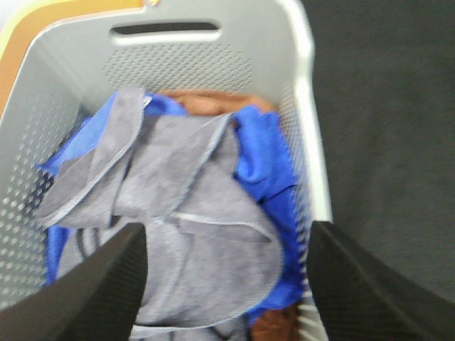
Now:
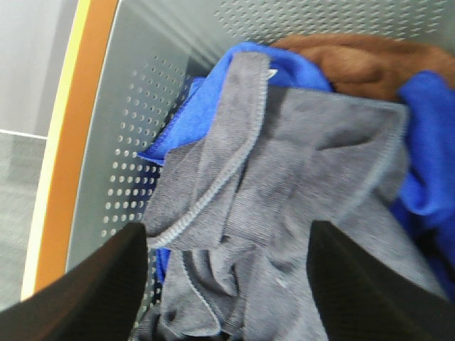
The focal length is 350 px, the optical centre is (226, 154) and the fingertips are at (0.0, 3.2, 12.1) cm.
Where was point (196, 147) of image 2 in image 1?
[89, 152]
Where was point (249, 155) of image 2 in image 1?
[133, 154]
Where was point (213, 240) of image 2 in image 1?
[104, 216]
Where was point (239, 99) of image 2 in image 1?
[124, 115]
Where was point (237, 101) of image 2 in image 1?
[122, 117]
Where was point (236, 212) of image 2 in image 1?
[123, 193]
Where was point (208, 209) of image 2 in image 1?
[99, 192]
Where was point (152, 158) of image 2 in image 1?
[48, 169]
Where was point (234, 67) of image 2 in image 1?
[120, 94]
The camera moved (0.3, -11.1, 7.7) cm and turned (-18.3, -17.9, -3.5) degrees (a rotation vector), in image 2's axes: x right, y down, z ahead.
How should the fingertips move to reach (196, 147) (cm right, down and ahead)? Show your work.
In image 1: (89, 152)
Lens distortion: small
With the camera's turn undone = (89, 152) rotated by (18.3, 17.9, 3.5) degrees = (205, 34)
Disparity in y = 34 − 147 = -113 px
Pixels from centre = 34 − 154 = -120 px
Depth = (focal length × move down − pixels from centre × move ahead) ÷ disparity = (350 × (-11.1) − (-120) × 7.7) ÷ (-113) = (-3885 − (-924)) ÷ (-113) = -2961 ÷ (-113) = 26.2 cm
Right of the camera = (x − centre x) × depth ÷ focal length = (196 − 226) × 26.2 ÷ 350 = -2.2 cm
Down from the camera = (y − centre y) × depth ÷ focal length = (147 − 154) × 26.2 ÷ 350 = -0.5 cm
From the fingertips = (right, down, depth) − fingertips = (-2.2, -0.5, 26.2) − (0.0, 3.2, 12.1) = (-2.2, -3.7, 14.1) cm
Between the fingers? no
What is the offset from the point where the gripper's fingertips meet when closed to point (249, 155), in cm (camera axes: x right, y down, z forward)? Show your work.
In image 1: (133, 154)
Lens distortion: small
With the camera's turn undone = (133, 154) rotated by (18.3, 17.9, 3.5) degrees = (247, 37)
Disparity in y = 37 − 155 = -118 px
Pixels from centre = 37 − 154 = -117 px
Depth = (focal length × move down − pixels from centre × move ahead) ÷ disparity = (350 × (-11.1) − (-117) × 7.7) ÷ (-118) = (-3885 − (-900.9)) ÷ (-118) = -2984.1 ÷ (-118) = 25.3 cm
Right of the camera = (x − centre x) × depth ÷ focal length = (249 − 226) × 25.3 ÷ 350 = 1.7 cm
Down from the camera = (y − centre y) × depth ÷ focal length = (155 − 154) × 25.3 ÷ 350 = 0.1 cm
From the fingertips = (right, down, depth) − fingertips = (1.7, 0.1, 25.3) − (0.0, 3.2, 12.1) = (1.7, -3.1, 13.2) cm
Between the fingers? no
